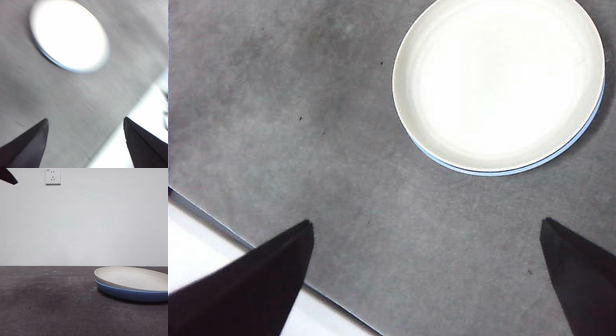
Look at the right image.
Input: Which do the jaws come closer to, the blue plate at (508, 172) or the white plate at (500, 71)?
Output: blue plate
